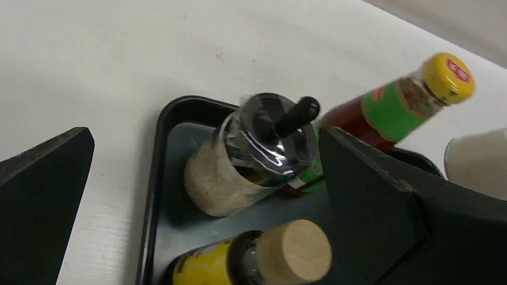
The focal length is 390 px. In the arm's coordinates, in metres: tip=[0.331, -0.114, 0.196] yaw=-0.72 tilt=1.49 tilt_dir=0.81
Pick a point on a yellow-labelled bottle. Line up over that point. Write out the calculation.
Yellow-labelled bottle: pixel (245, 268)
Where the gripper would land: (103, 243)
Error right in the picture: about 0.055 m
Error up in the picture: about -0.032 m
Picture right, in the arm's axes = (cos(yaw), sin(yaw)) = (cos(-0.72), sin(-0.72)) = (0.752, -0.659)
Picture up, in the arm's axes = (-sin(yaw), cos(yaw)) = (0.659, 0.752)
Move = error right * picture right + error up * picture up = 0.055 * (0.752, -0.659) + (-0.032) * (0.659, 0.752) = (0.020, -0.060) m
Goal = tip + move = (0.331, -0.114) + (0.020, -0.060) = (0.351, -0.174) m
Length of the move = sqrt(0.020^2 + (-0.060)^2) = 0.063 m
Lined up before moving (within 0.02 m)? 0.063 >= 0.02, so no
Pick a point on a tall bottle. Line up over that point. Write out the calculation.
Tall bottle: pixel (380, 117)
Where the gripper would land: (103, 243)
Error right in the picture: about 0.150 m
Error up in the picture: about 0.068 m
Picture right, in the arm's axes = (cos(yaw), sin(yaw)) = (cos(-0.72), sin(-0.72)) = (0.752, -0.659)
Picture up, in the arm's axes = (-sin(yaw), cos(yaw)) = (0.659, 0.752)
Move = error right * picture right + error up * picture up = 0.150 * (0.752, -0.659) + 0.068 * (0.659, 0.752) = (0.158, -0.048) m
Goal = tip + move = (0.331, -0.114) + (0.158, -0.048) = (0.489, -0.162) m
Length of the move = sqrt(0.158^2 + (-0.048)^2) = 0.165 m
Lined up before moving (within 0.02 m)? 0.165 >= 0.02, so no
